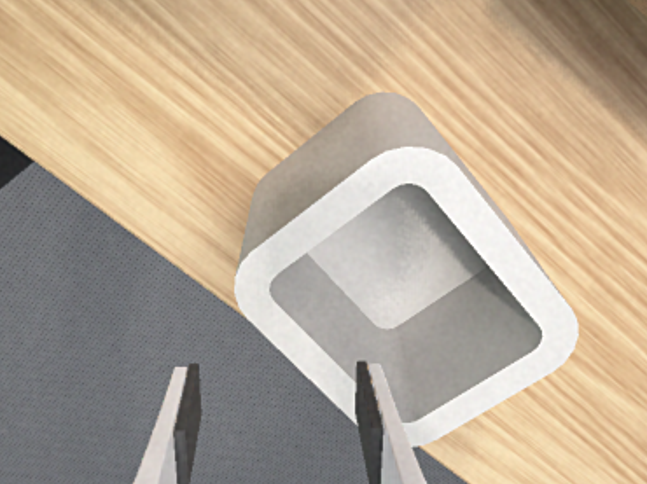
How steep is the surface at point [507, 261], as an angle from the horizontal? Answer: 0 deg
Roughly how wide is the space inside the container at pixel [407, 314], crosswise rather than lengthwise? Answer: 5 cm
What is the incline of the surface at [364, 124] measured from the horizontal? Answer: 90 deg
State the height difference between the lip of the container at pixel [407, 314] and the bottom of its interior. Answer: 5 cm
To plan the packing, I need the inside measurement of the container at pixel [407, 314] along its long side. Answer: 6 cm
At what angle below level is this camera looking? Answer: 63 deg
